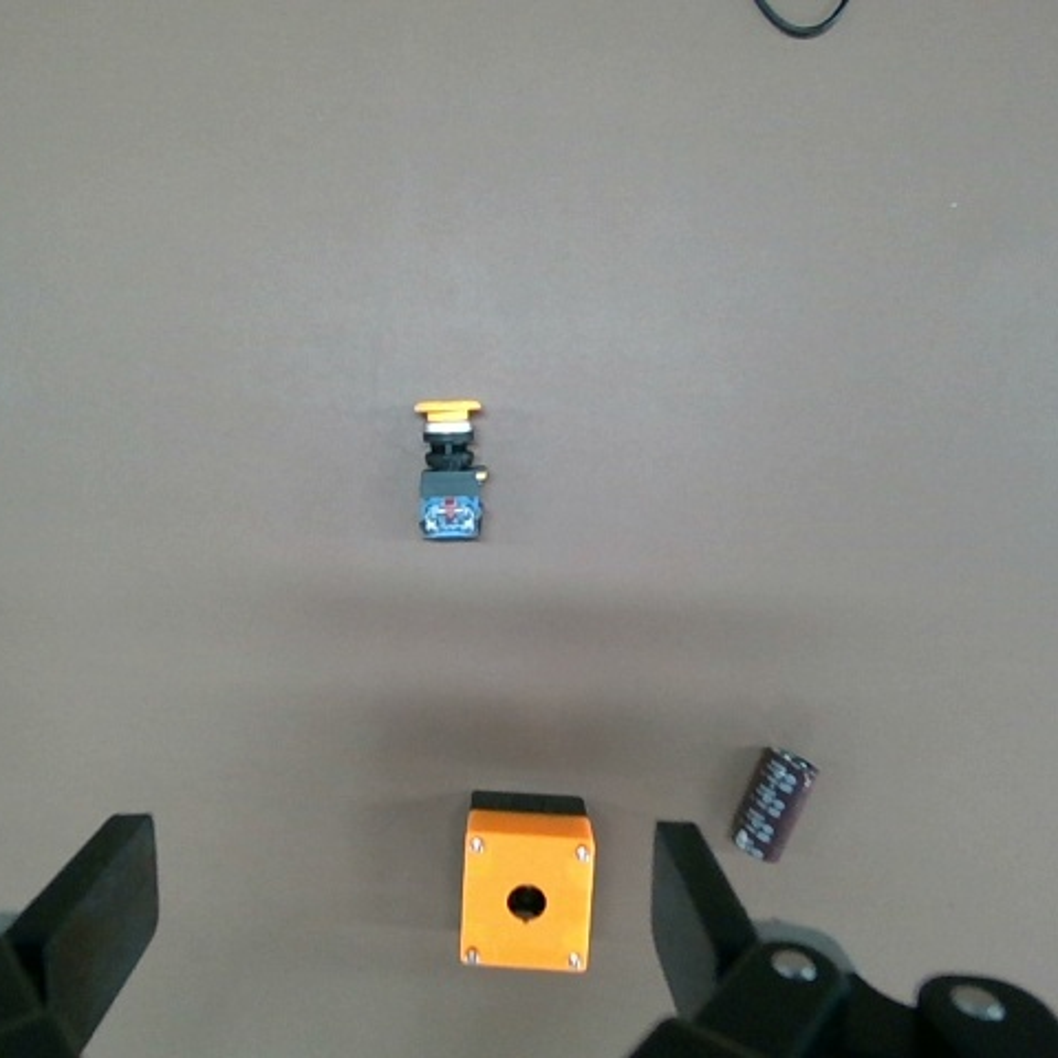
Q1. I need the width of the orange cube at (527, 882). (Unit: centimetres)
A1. That'd be about 7.3 cm.

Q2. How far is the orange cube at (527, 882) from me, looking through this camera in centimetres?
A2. Maybe 47.3 cm.

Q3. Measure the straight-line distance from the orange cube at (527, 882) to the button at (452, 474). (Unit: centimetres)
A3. Best guess: 23.3 cm.

